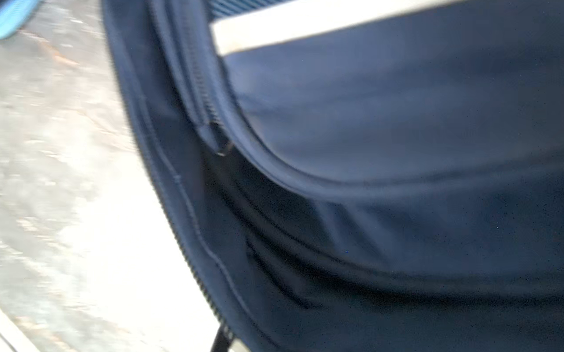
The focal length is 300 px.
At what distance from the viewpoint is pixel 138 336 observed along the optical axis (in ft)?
0.680

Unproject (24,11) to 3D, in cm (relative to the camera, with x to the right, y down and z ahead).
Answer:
(-19.2, -11.4, 19.8)

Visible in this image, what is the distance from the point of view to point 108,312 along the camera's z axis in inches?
8.22

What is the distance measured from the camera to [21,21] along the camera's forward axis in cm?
20.3

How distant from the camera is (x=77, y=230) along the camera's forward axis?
0.209 m

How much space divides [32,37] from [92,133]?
8.8cm

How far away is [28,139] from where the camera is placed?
0.211 metres

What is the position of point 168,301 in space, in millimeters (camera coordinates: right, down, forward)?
(-81, 83, 204)

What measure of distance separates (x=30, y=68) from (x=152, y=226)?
151mm

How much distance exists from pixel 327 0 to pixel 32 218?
10.13 inches

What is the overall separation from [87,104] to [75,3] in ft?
0.234

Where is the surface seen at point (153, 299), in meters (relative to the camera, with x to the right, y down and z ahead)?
(-0.093, 0.082, 0.205)

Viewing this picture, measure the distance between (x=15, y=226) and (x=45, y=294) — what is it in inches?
2.18

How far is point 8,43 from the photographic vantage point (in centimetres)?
21.0

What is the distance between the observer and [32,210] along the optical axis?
0.696 feet

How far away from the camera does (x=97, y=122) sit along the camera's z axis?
20.5cm

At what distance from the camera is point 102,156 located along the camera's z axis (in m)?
0.205

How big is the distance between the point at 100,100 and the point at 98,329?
15.9 cm
